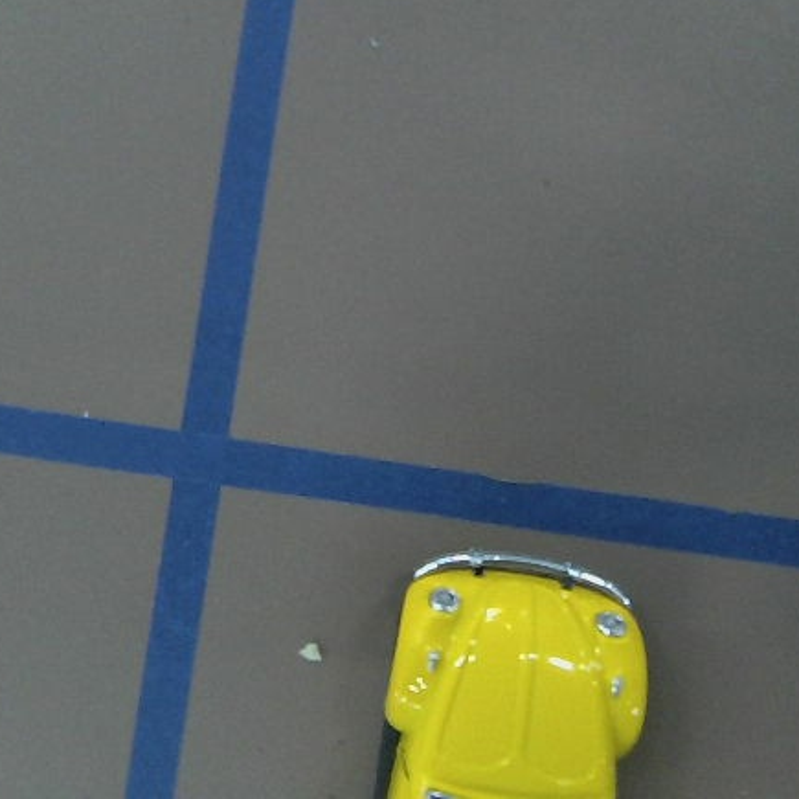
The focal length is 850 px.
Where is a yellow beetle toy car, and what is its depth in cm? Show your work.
Position in the image: (517, 684)
Edges: (392, 675), (645, 675)
Apparent span = 645 - 392 = 253 px
Real span ≈ 4.7 cm
Distance = focal length × real span / apparent span = 850 × 4.7 / 253 = 15.8 cm
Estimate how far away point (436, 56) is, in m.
0.182
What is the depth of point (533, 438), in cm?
18.2
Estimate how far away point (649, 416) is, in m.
0.182
